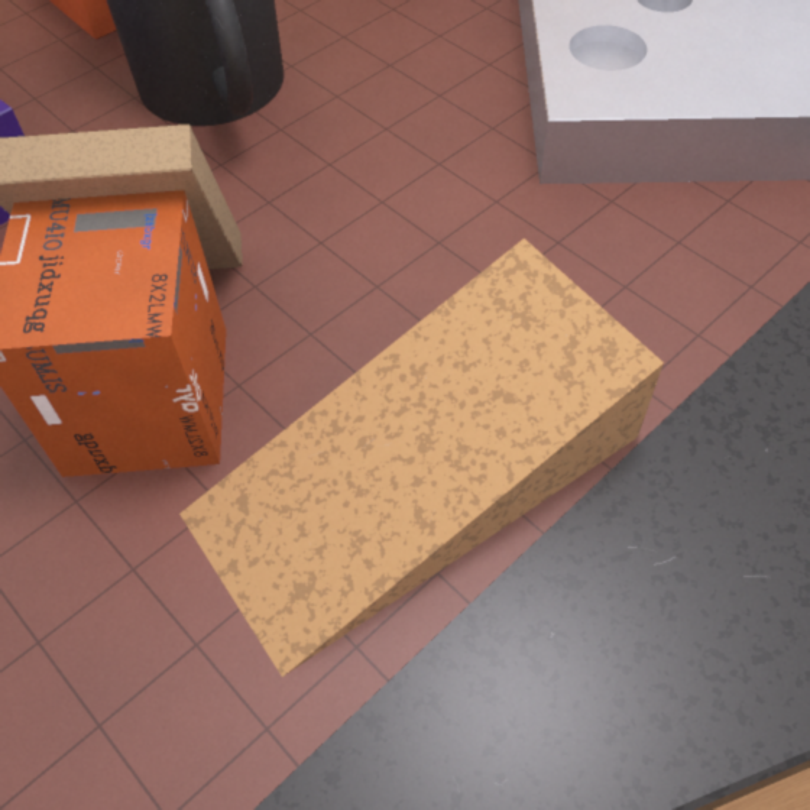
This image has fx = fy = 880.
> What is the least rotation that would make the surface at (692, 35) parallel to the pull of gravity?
90°.
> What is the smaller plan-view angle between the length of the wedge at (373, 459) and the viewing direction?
57°.
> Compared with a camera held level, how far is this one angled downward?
55°.
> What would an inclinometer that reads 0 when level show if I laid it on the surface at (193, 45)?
89°.
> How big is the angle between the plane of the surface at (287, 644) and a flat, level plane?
16°.
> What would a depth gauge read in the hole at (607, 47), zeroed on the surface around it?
0.8 cm.
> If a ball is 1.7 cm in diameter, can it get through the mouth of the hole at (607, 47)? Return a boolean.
True
